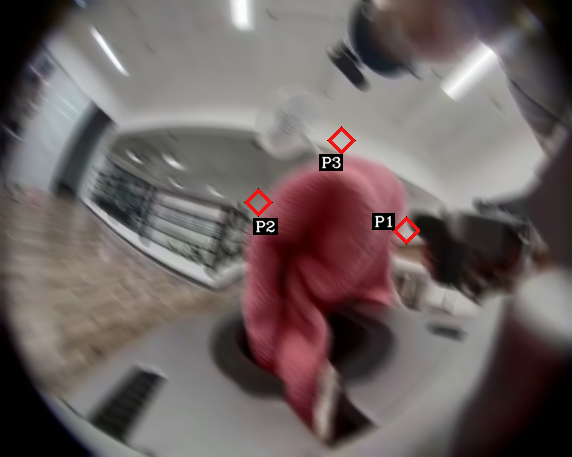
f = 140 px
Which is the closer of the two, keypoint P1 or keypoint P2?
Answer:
keypoint P1
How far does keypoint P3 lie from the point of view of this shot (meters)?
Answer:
1.66 m
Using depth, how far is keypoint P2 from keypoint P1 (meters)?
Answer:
6.60 m
